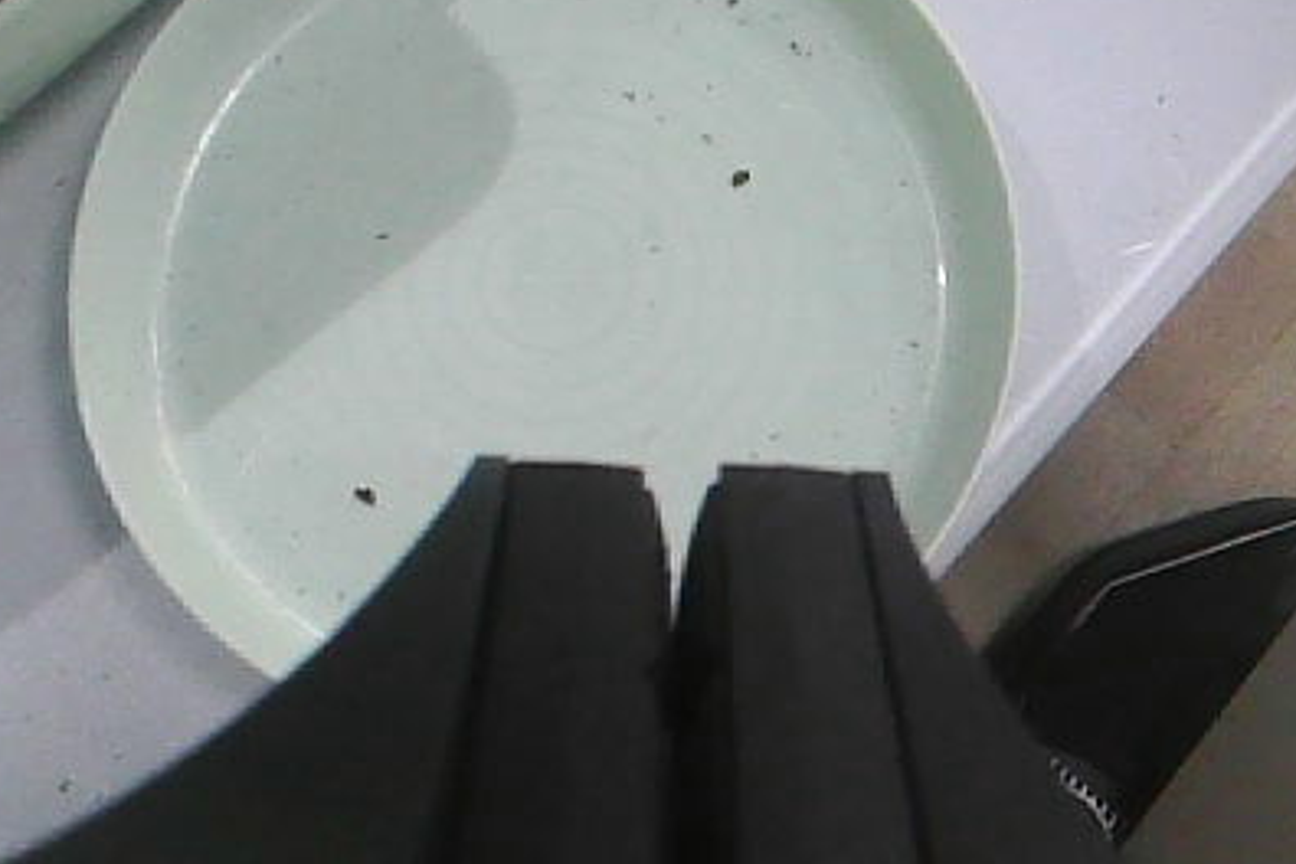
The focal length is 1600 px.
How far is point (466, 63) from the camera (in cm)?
34.0
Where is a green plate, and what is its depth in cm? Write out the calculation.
Location: (544, 152)
Edges: (73, 317), (992, 141)
Size in pixels = sqrt((992 - 73)^2 + (317 - 141)^2) = 936 px
Real size ≈ 18.3 cm
Distance = focal length * real size / size in pixels = 1600 * 18.3 / 936 = 31.3 cm
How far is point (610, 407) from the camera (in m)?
0.320
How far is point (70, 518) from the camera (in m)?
0.316
